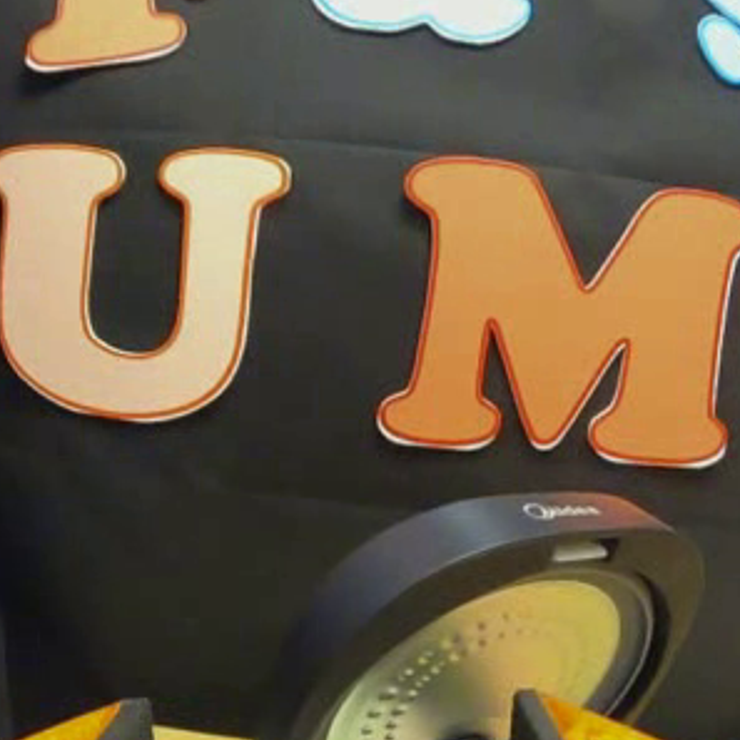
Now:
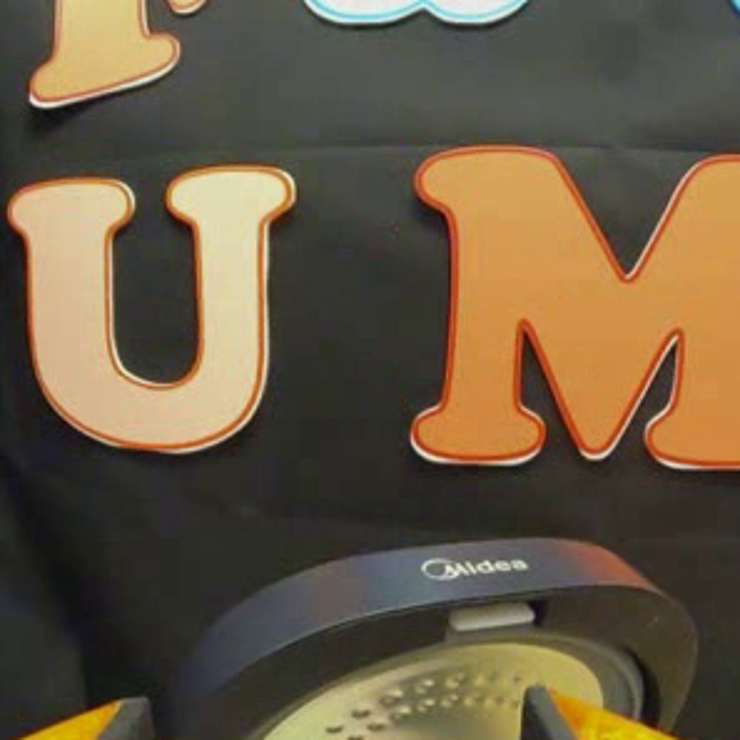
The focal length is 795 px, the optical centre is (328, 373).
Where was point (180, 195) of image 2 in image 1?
[173, 172]
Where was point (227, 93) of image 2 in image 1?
[226, 79]
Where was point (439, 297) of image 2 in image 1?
[416, 292]
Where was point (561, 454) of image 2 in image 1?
[512, 443]
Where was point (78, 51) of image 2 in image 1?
[81, 20]
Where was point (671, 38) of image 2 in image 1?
[645, 77]
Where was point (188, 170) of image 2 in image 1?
[184, 148]
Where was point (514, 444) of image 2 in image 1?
[472, 431]
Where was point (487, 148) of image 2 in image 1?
[473, 158]
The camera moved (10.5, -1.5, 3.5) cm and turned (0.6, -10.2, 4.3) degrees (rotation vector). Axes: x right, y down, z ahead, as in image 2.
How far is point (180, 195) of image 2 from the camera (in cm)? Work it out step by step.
Match in image 1: (173, 172)
Lens distortion: too large to triangulate
Depth by eye ≈ 73.8 cm
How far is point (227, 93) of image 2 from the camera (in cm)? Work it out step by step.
Match in image 1: (226, 79)
Lens distortion: too large to triangulate
Depth by eye ≈ 72.1 cm
